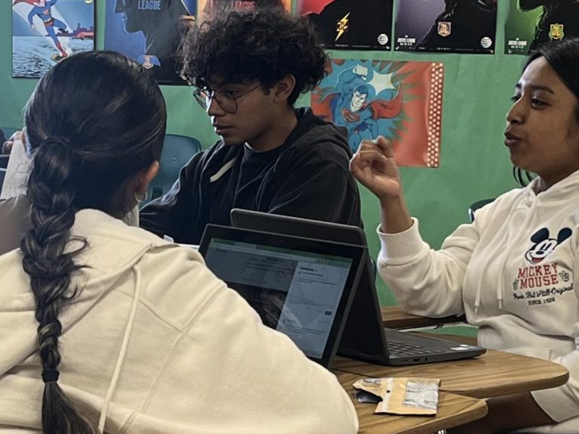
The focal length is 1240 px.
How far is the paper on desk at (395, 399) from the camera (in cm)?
172.1
